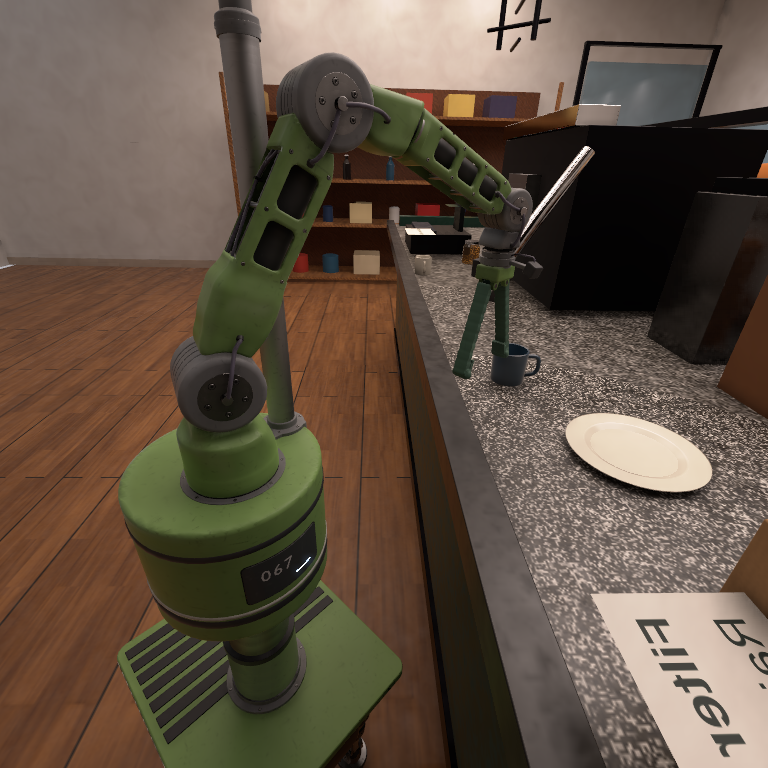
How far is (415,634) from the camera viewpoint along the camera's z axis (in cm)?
165.7

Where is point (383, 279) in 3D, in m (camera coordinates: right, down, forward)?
(-0.008, -1.669, 6.558)

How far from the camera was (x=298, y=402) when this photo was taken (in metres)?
3.255

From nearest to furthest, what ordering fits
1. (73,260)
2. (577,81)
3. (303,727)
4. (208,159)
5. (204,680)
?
(303,727), (204,680), (577,81), (208,159), (73,260)

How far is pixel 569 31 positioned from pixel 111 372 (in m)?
7.489

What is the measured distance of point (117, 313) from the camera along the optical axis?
16.587 ft

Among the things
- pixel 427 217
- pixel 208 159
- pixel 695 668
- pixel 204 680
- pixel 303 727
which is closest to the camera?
pixel 695 668

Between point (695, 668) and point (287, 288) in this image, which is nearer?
point (695, 668)

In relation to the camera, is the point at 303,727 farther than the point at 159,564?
Yes

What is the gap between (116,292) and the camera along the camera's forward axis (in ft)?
19.221

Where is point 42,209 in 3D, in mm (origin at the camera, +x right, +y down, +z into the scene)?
(-5701, -2913, 6854)

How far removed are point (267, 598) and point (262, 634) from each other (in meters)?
0.262

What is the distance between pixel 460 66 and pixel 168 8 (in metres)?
4.178

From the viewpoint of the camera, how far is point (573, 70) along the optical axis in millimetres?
6143

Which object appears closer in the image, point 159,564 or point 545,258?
point 159,564

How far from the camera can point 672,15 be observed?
5872 mm

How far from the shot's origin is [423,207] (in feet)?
20.596

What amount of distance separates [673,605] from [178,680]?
1.147m

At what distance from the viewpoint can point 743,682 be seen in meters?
0.335

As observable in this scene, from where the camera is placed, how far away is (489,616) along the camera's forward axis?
485mm

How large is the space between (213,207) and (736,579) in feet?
25.932

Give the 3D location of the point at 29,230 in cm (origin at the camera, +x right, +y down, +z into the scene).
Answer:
(-604.5, -261.8, 700.1)

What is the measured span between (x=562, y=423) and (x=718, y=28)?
8.453 m
